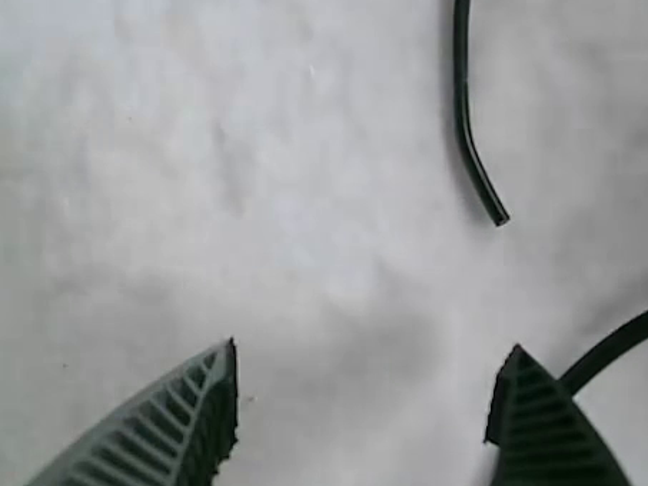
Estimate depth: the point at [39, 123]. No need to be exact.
6 inches

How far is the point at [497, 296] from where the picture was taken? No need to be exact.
5 inches

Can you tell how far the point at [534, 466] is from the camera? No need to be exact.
4 inches

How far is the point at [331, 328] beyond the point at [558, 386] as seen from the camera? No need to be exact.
1 inch

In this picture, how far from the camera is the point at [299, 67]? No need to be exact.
5 inches

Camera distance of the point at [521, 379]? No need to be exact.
4 inches

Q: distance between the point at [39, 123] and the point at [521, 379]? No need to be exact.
5 inches

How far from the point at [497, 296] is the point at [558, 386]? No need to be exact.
1 inch

